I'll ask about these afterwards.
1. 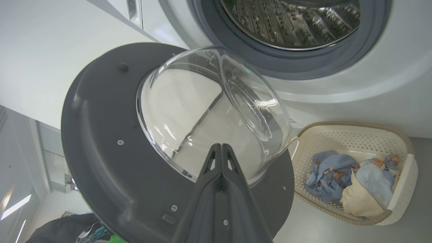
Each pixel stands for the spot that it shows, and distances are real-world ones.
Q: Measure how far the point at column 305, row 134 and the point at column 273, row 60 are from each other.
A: 276 mm
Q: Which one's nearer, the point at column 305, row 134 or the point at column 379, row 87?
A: the point at column 379, row 87
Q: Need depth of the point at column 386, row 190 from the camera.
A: 342 mm
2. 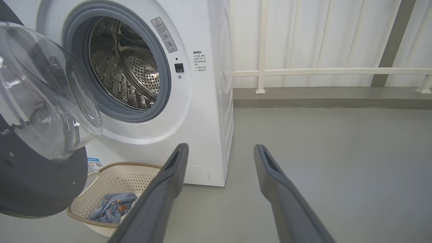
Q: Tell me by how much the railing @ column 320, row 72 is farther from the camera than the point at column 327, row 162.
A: 398 mm
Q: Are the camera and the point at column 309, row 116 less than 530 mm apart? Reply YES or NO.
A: NO
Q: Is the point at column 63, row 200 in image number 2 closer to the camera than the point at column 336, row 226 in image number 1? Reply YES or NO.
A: YES
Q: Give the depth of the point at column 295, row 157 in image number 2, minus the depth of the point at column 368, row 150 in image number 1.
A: 301 mm
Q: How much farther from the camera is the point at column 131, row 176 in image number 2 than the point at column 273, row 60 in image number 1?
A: 203 mm
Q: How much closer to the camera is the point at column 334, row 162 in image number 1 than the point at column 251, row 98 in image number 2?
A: 678 mm
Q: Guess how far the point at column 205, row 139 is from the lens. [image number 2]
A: 512 mm
